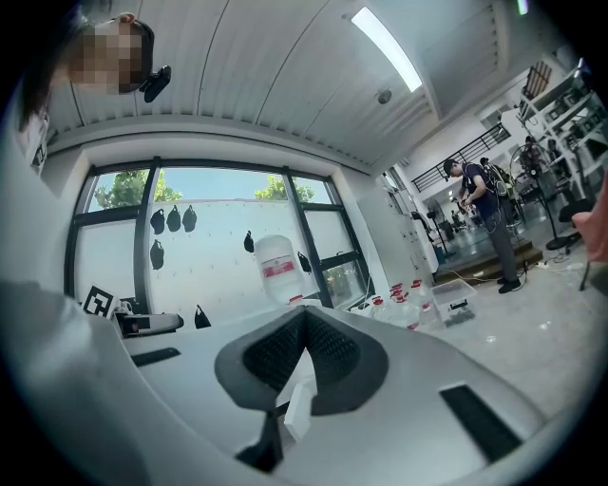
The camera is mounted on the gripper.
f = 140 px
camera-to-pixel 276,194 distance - 1.92 metres
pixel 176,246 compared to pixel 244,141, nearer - Pixel 176,246
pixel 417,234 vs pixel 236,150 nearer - Pixel 236,150
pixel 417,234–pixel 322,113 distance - 2.42 metres
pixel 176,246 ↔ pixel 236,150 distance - 1.31 metres
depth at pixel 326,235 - 2.02 metres
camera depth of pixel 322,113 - 1.62 metres
